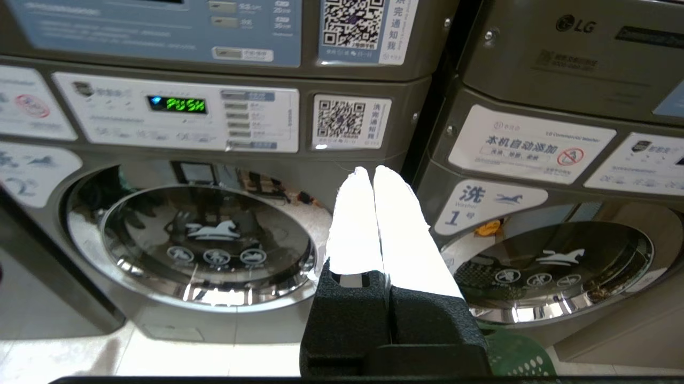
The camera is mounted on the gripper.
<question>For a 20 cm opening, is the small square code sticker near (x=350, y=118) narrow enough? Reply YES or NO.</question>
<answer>YES</answer>
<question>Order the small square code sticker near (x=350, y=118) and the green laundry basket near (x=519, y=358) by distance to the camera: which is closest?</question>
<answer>the small square code sticker</answer>
